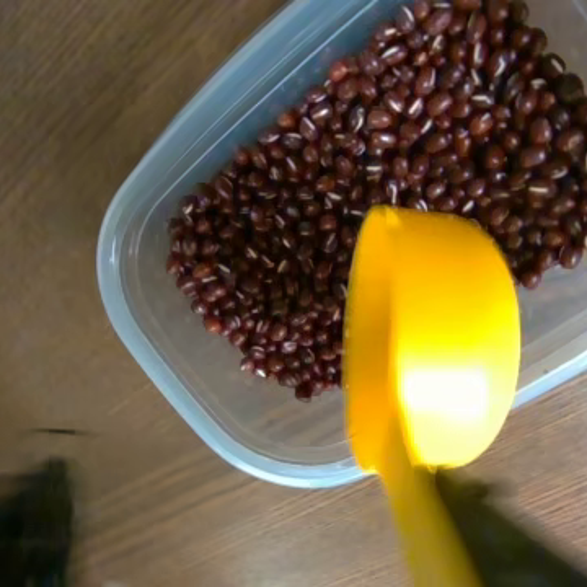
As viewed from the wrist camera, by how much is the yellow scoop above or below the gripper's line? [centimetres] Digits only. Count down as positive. -2.7
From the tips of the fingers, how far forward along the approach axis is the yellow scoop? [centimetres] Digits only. 0.6
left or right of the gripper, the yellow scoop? right
